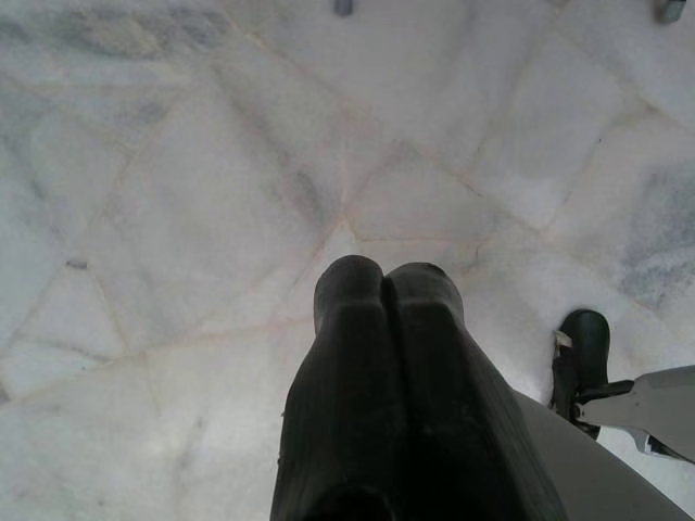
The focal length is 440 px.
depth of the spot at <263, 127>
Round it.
about 64 centimeters

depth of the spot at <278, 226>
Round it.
about 64 centimeters

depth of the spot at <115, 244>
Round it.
about 65 centimeters

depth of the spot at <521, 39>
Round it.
about 63 centimeters

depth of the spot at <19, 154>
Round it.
about 66 centimeters

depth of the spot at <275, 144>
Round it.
about 64 centimeters

